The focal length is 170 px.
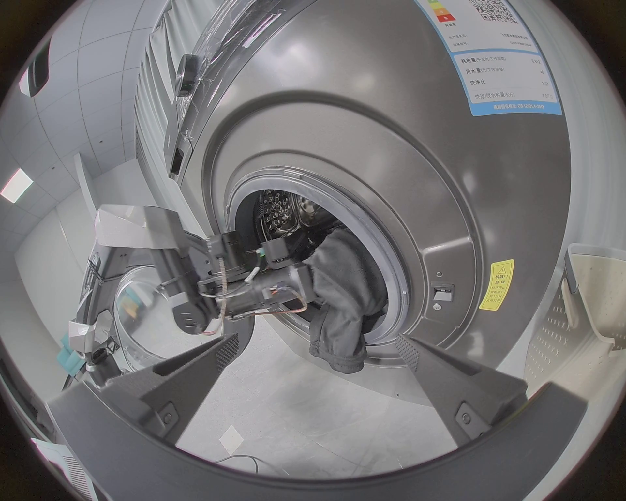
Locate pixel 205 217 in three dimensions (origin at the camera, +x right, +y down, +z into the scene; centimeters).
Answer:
(-24.2, -7.4, 33.8)

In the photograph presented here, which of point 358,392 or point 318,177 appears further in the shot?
point 358,392

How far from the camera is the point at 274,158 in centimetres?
15.8

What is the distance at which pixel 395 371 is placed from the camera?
25.6 cm

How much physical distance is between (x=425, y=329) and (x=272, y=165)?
254mm

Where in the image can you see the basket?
(587, 306)

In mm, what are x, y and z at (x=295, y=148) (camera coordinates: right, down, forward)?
(-16, -91, 138)

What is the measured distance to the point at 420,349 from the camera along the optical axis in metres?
0.069

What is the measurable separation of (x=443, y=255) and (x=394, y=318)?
0.333 ft

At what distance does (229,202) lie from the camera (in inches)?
9.42

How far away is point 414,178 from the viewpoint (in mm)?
98

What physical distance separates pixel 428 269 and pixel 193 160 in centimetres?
36.1

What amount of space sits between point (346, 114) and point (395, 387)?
0.500m

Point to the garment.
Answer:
(339, 287)

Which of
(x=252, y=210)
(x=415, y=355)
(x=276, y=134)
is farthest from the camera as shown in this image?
(x=252, y=210)

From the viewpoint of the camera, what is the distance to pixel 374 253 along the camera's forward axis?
0.485 feet

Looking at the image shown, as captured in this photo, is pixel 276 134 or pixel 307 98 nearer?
pixel 307 98

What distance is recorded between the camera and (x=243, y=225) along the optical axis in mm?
293

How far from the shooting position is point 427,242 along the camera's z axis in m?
0.119
